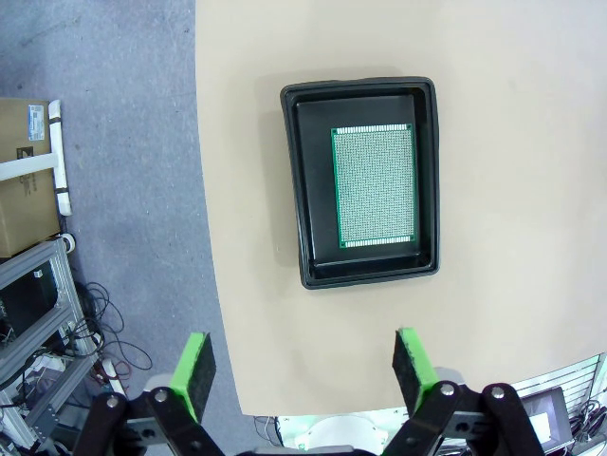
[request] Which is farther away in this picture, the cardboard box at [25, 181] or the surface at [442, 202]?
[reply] the cardboard box at [25, 181]
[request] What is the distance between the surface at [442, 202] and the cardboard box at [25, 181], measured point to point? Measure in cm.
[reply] 138.0 centimeters
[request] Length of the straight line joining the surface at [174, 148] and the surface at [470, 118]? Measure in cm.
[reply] 107.7 centimeters
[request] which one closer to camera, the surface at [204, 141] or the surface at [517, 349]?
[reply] the surface at [204, 141]
